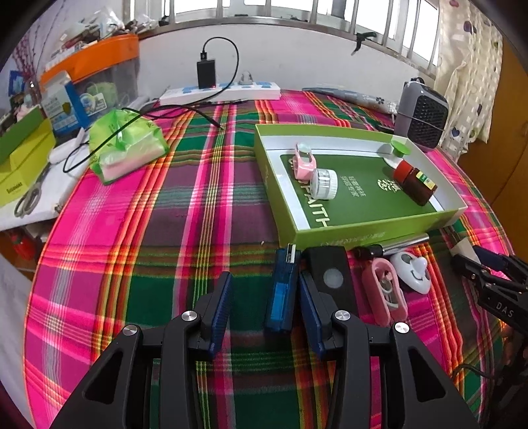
Which sits closer to the camera, the blue USB stick or the green tissue pack at (140, 143), in this frame?

the blue USB stick

How far is the blue USB stick at (281, 303) located from the green tissue pack at (140, 143) in cm?

approx. 20.8 centimeters

width of the blue USB stick in cm?

approx. 1.3 centimeters

